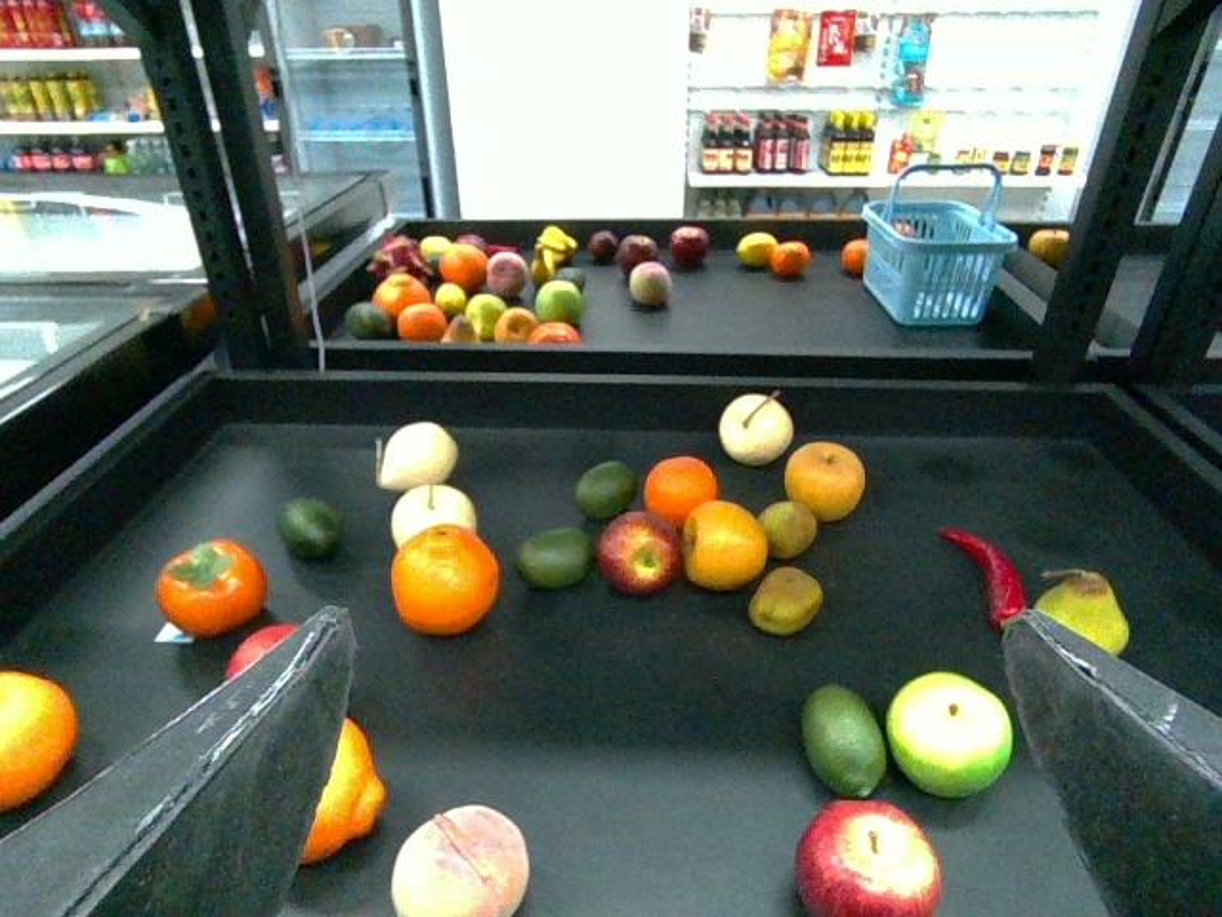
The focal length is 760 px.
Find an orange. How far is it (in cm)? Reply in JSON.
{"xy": [35, 707], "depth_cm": 53.7}
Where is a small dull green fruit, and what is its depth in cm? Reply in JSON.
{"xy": [787, 600], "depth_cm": 68.7}
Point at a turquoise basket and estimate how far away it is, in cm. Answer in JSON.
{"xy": [936, 256], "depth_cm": 134.9}
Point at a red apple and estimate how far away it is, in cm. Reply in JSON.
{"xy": [867, 860], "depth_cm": 45.1}
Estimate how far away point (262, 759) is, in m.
0.08
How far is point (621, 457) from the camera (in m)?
0.98
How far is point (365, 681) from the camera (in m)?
0.65
